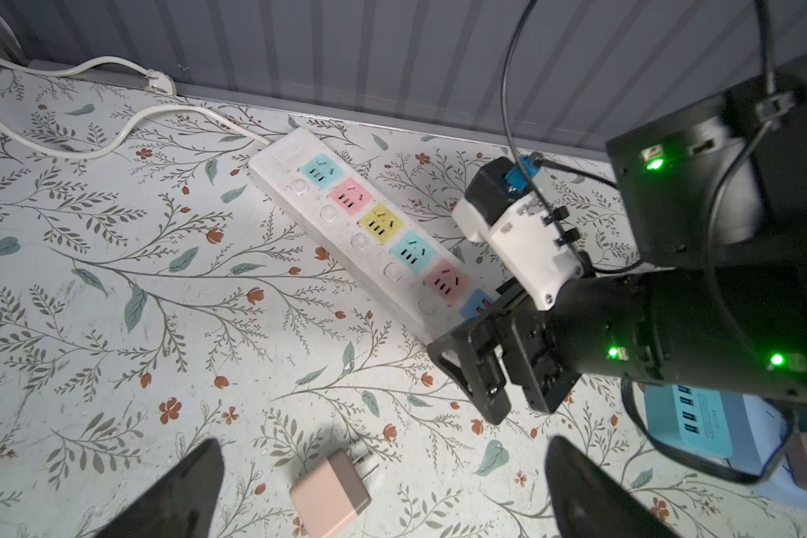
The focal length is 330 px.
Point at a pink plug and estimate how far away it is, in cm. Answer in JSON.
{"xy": [330, 498], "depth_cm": 22.3}
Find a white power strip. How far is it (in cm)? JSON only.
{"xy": [360, 221], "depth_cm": 32.0}
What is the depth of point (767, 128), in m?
0.113
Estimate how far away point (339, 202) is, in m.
0.326
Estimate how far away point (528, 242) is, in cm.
20.8
